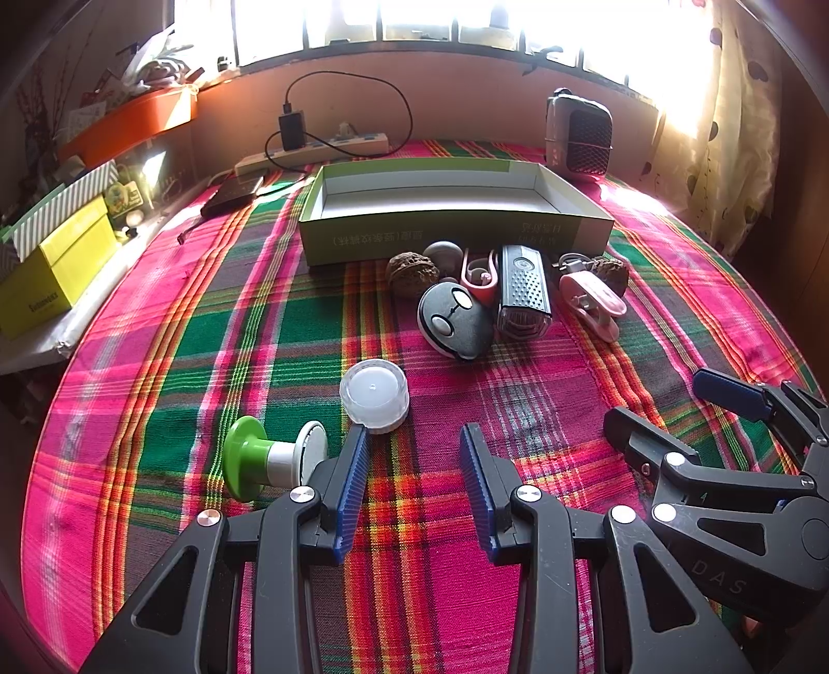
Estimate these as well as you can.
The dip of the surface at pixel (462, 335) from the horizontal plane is 24 degrees.
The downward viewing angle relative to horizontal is 46 degrees.
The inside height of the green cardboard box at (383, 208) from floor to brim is 3.4 cm.
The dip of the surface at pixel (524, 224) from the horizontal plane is 89 degrees.
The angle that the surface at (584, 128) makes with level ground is 80 degrees.
